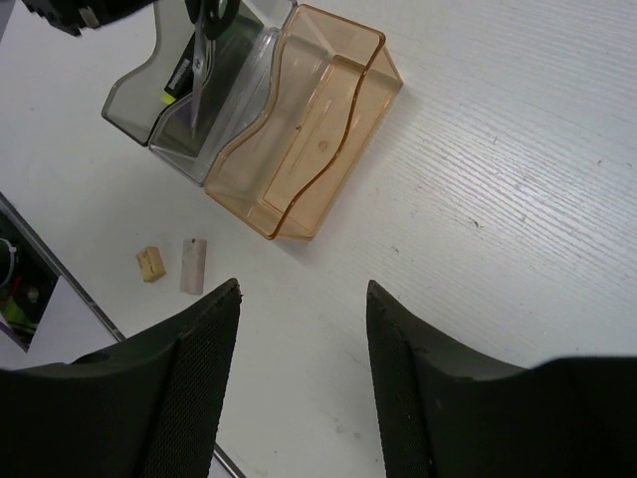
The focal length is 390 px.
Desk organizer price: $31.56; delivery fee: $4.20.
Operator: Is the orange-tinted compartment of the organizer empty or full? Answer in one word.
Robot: Empty
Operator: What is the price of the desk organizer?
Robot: The desk organizer costs $31.56.
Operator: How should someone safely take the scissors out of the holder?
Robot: Grasp them by the handles and keep fingers away from the blades.
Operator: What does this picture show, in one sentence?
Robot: A gripper reaches over a white surface holding a translucent organizer with scissors in it and two small blocks nearby.
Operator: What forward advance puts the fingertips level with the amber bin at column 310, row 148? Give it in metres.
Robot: 0.203
